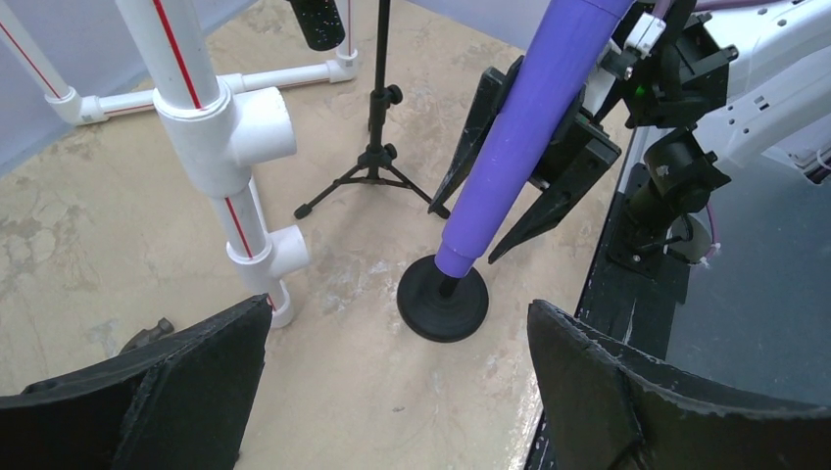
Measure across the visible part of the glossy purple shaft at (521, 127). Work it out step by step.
True size ≈ 3.0 cm
Edges: (499, 114), (547, 142)
Apparent size = √((547 - 499)² + (142 - 114)²) = 56 px
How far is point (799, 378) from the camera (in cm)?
51.4
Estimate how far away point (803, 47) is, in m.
0.346
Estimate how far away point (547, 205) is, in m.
0.321
